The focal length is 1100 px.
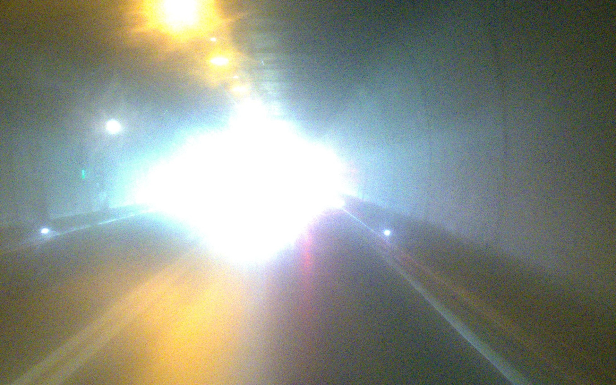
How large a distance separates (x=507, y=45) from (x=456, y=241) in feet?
16.8

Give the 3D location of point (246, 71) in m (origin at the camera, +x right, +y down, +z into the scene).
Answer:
(-2.05, -4.03, 38.17)

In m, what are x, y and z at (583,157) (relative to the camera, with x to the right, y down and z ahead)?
(3.34, -0.38, 13.24)

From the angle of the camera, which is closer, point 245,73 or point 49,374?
point 49,374

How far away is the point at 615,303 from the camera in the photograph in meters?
11.3

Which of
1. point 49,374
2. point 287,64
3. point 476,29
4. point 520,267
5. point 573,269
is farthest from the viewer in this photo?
point 287,64

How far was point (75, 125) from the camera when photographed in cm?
3333

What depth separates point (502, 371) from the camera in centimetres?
851

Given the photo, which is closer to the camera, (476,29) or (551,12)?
(551,12)

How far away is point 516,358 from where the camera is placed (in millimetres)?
8941

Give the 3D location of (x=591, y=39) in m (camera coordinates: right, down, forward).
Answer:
(3.28, -1.71, 12.63)

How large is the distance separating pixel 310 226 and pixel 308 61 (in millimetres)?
5552

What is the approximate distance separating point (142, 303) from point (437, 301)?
3436 mm

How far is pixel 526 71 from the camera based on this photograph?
1627cm

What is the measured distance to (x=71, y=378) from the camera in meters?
8.05

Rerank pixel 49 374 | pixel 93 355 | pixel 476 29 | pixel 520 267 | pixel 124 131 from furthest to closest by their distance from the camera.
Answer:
pixel 124 131, pixel 476 29, pixel 520 267, pixel 93 355, pixel 49 374

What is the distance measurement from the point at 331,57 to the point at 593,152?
23.9m

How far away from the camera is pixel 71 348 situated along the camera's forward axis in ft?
30.5

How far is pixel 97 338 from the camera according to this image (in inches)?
390

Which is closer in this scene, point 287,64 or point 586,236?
point 586,236

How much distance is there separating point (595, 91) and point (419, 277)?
434 centimetres

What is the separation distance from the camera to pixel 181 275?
16.0 metres

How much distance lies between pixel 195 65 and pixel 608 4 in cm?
2561
